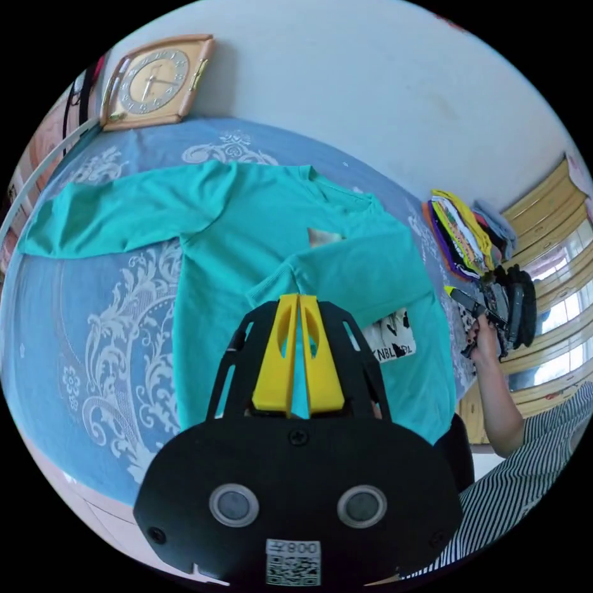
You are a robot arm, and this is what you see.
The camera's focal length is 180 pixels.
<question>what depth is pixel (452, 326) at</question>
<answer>0.719 metres from the camera.</answer>
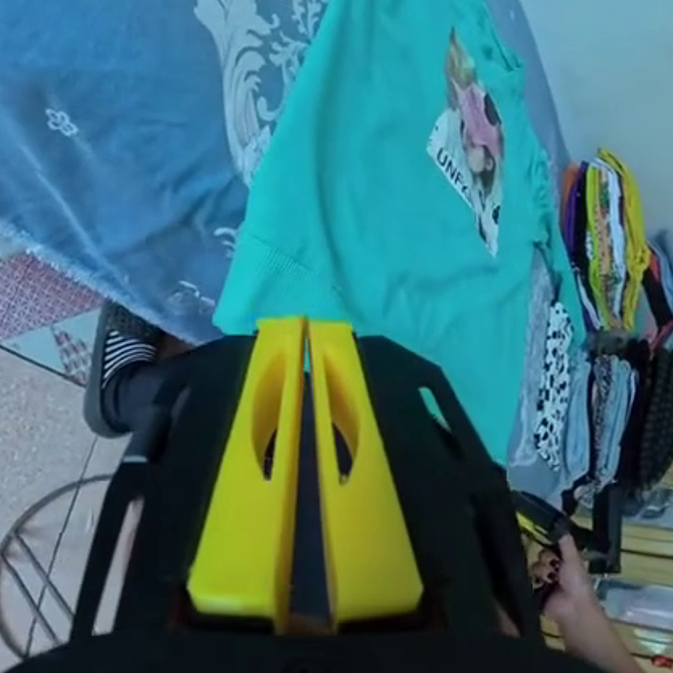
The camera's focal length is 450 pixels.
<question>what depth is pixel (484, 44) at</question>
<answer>1.074 metres from the camera.</answer>
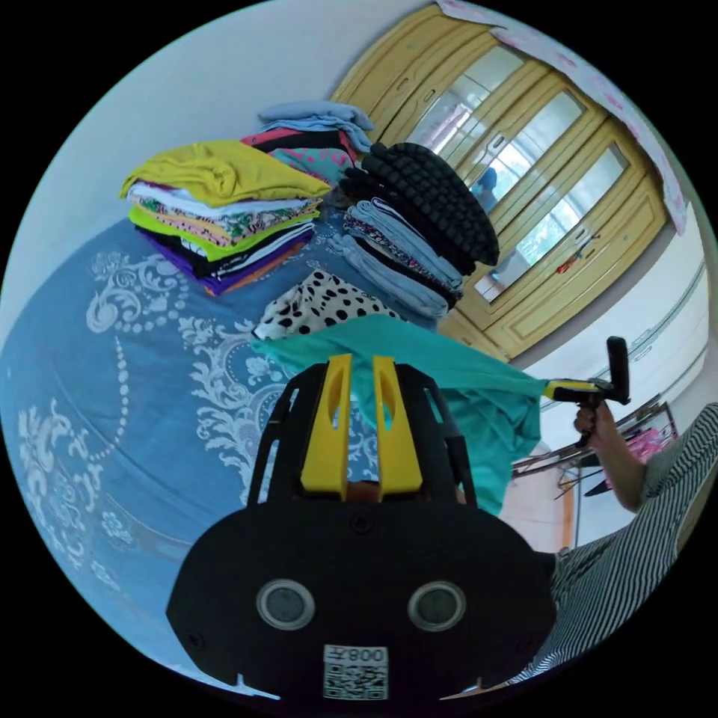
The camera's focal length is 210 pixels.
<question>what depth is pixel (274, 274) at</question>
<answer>0.744 metres from the camera.</answer>
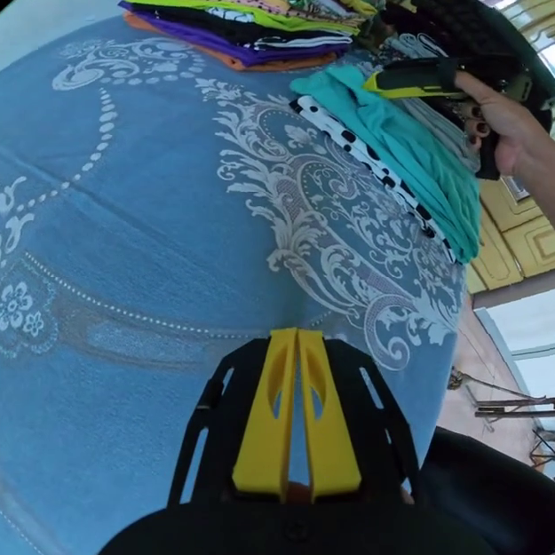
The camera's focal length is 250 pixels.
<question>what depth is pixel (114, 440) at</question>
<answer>0.210 metres from the camera.</answer>
